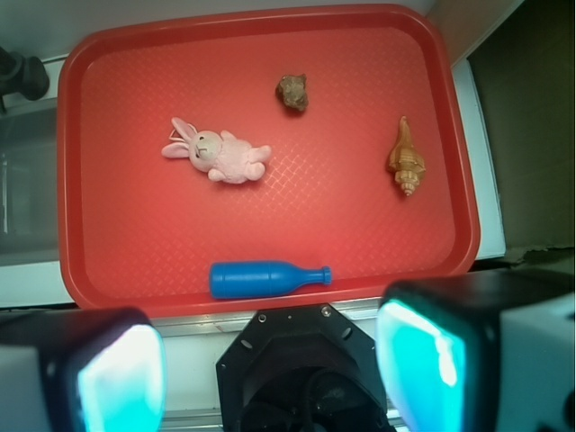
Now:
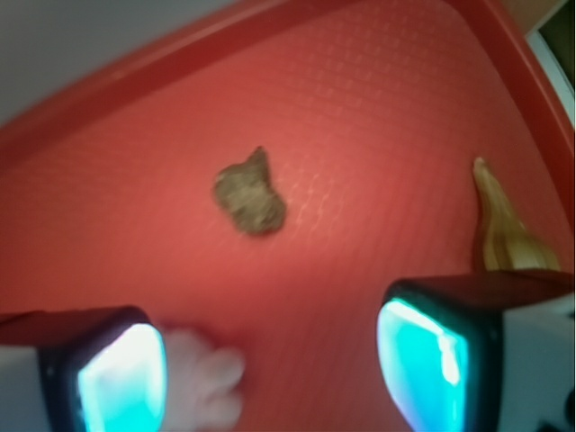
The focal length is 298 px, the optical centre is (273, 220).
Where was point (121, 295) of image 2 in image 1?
[210, 122]
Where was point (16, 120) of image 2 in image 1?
[182, 19]
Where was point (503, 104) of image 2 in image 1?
[426, 98]
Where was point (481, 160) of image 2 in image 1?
[404, 117]
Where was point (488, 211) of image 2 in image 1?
[399, 138]
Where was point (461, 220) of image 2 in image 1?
[387, 141]
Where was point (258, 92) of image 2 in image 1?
[310, 52]
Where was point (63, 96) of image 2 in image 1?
[213, 18]
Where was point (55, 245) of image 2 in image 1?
[181, 88]
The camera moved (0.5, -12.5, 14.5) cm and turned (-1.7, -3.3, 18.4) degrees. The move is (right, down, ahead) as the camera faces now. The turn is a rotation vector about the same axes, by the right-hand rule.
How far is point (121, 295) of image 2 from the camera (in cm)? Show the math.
Match in image 1: (210, 122)
Lens distortion: small
Corrected for the turn = (210, 122) rotated by (1.7, 3.3, -18.4) degrees = (198, 136)
Parallax in y = 136 - 295 = -159 px
Pixels from centre = 136 - 220 = -84 px
Depth = (focal length * move down - pixels from centre * move ahead) / parallax = (298 * (-12.5) - (-84) * 14.5) / (-159) = (-3725 - (-1218)) / (-159) = -2507 / (-159) = 15.8 cm
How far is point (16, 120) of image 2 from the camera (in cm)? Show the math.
Match in image 1: (182, 19)
Lens distortion: too large to triangulate
Depth by eye ~ 15.6 cm
